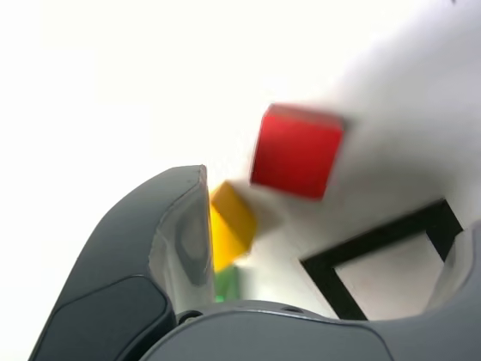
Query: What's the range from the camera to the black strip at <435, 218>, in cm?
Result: Around 20 cm
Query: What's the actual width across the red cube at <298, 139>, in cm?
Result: Around 4 cm
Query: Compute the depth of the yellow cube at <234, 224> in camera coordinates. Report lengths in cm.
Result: Around 21 cm
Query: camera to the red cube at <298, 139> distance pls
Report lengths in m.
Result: Around 0.17 m
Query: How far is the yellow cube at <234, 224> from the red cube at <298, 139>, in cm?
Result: Around 7 cm
